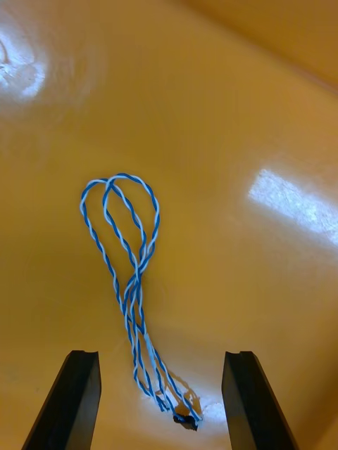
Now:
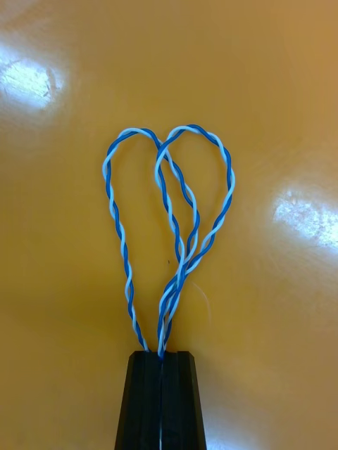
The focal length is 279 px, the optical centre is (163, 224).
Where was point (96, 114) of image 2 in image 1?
[73, 168]
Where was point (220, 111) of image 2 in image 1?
[159, 163]
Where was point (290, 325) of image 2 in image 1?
[215, 304]
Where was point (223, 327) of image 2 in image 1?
[169, 307]
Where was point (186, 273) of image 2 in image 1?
[141, 272]
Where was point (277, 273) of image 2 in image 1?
[204, 270]
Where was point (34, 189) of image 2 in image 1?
[31, 220]
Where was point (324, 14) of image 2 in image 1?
[228, 96]
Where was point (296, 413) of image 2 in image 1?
[222, 360]
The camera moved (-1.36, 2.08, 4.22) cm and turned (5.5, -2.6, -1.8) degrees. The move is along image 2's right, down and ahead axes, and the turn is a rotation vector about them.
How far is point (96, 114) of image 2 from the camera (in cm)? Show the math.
Same point in image 1: (73, 168)
Lens distortion: small
Corrected for the turn = (73, 168) rotated by (-5.5, 2.6, 1.8) degrees = (89, 193)
Parallax in y = 193 - 114 = 79 px
Pixels from centre = 193 - 224 = -31 px
Depth = (focal length * move down - pixels from centre * move ahead) / parallax = (279 * 2.08 - (-31) * 4.22) / 79 = (580.32 - (-130.82)) / 79 = 711.14 / 79 = 9.0 cm
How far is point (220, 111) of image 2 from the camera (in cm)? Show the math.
Same point in image 1: (159, 163)
Lens distortion: small
Corrected for the turn = (159, 163) rotated by (-5.5, 2.6, 1.8) degrees = (173, 191)
Parallax in y = 191 - 111 = 80 px
Pixels from centre = 191 - 224 = -33 px
Depth = (focal length * move down - pixels from centre * move ahead) / parallax = (279 * 2.08 - (-33) * 4.22) / 80 = (580.32 - (-139.26)) / 80 = 719.58 / 80 = 9.0 cm
